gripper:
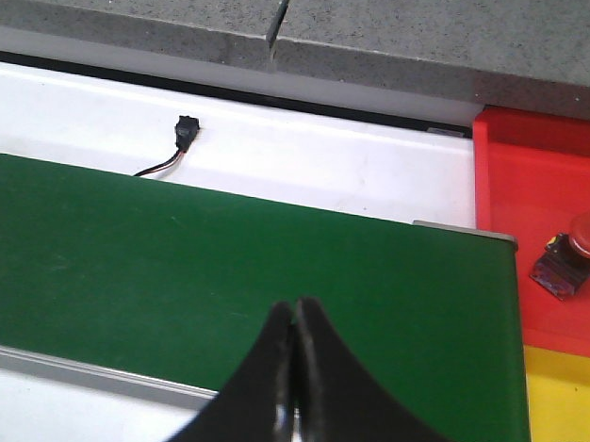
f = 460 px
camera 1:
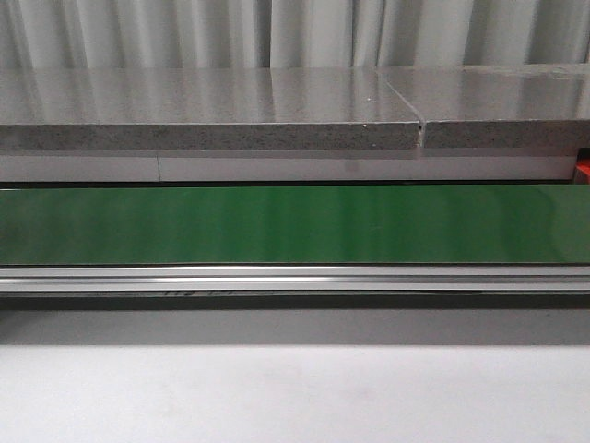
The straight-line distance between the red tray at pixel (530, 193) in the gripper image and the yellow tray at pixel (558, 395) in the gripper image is 0.196 m.
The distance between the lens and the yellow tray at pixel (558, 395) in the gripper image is 0.358 m.
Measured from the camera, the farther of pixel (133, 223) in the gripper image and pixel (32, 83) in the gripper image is pixel (32, 83) in the gripper image.
